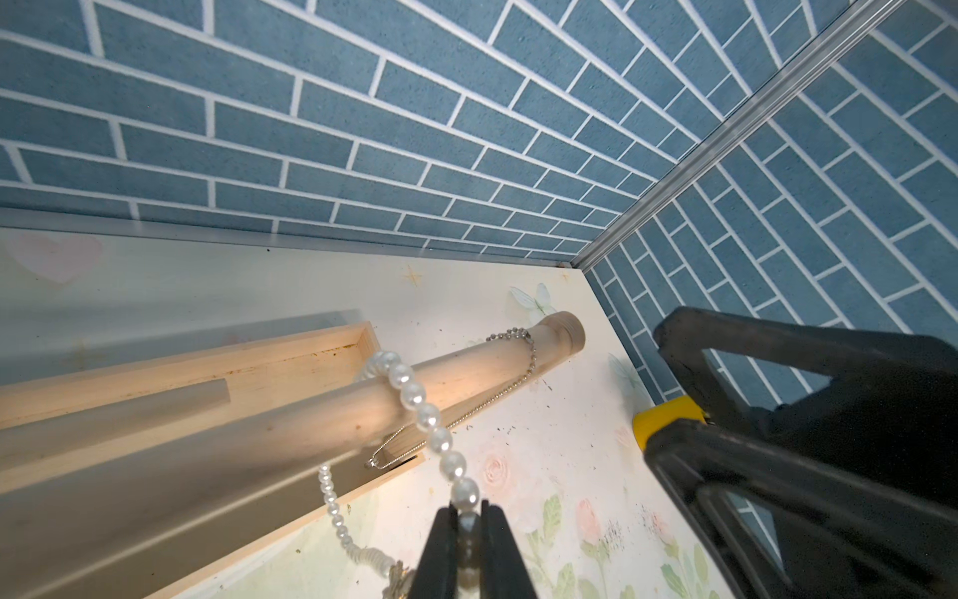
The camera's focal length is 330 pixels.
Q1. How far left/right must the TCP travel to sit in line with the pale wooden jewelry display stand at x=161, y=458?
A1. Left: 7.2 centimeters.

